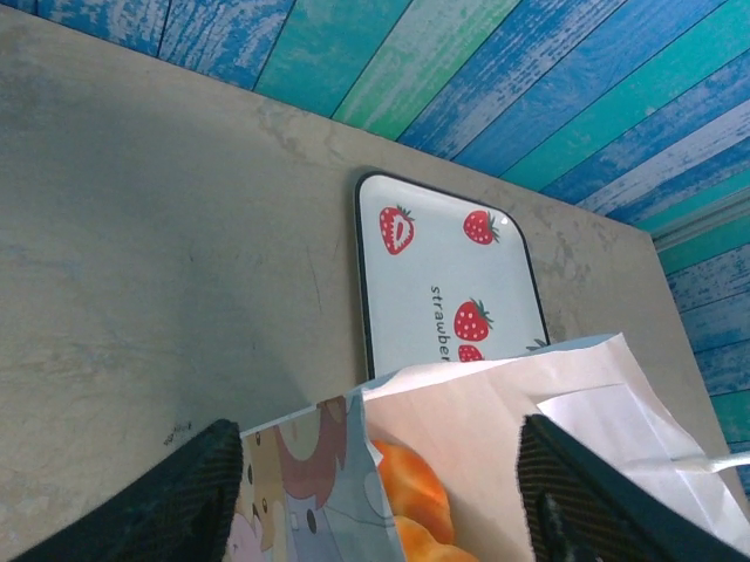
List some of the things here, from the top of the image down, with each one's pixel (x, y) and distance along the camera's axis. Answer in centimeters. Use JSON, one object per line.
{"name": "white strawberry tray", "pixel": [444, 276], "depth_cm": 51.9}
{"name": "orange bread roll", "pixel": [413, 491], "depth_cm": 27.1}

